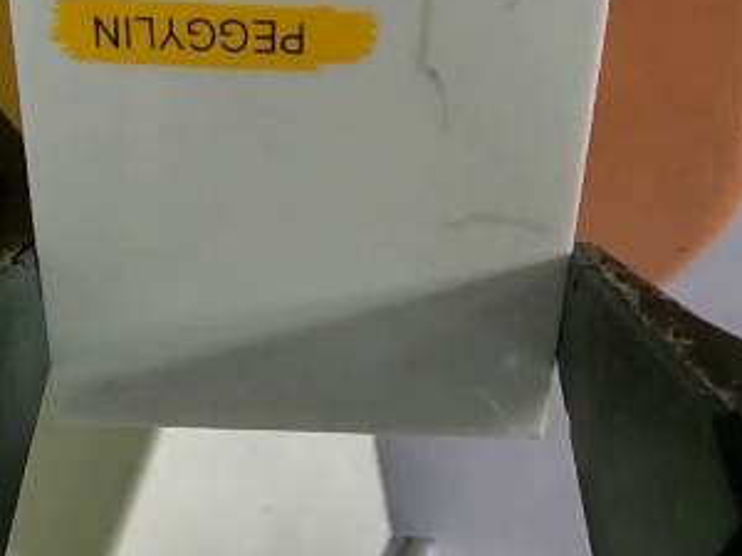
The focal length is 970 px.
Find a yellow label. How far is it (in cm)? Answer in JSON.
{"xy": [95, 30], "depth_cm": 12.2}
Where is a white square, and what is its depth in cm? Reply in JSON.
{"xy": [310, 132], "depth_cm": 12.7}
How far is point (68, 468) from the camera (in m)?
0.254
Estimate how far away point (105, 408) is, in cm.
14.5
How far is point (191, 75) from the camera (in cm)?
12.4
